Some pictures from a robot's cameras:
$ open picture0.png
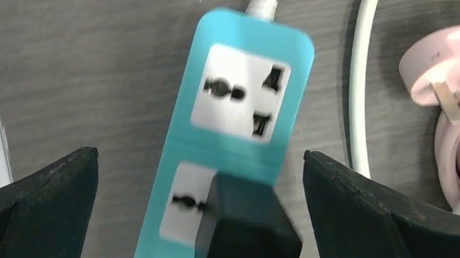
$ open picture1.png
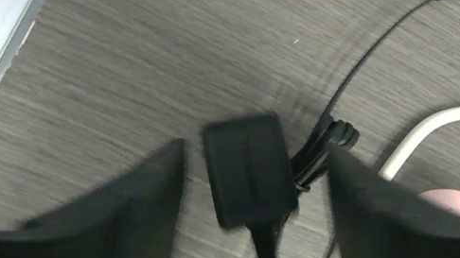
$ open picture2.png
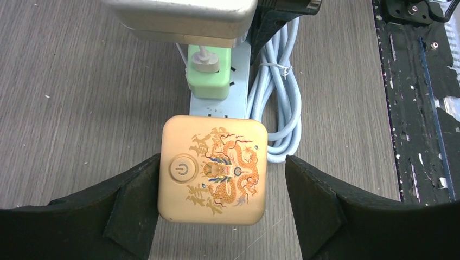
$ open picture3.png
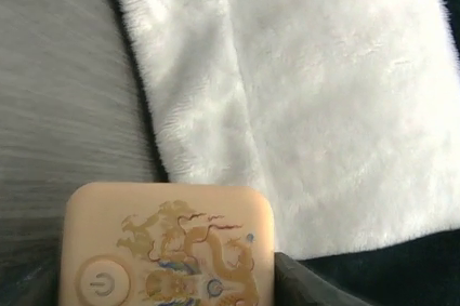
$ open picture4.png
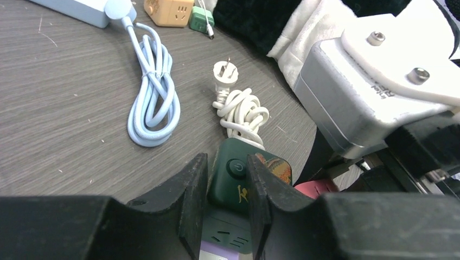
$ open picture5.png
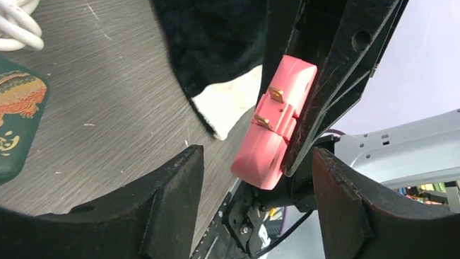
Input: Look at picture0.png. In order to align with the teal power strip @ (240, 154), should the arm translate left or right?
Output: The teal power strip @ (240, 154)? right.
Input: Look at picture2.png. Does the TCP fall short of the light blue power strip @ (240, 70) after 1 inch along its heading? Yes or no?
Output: Yes.
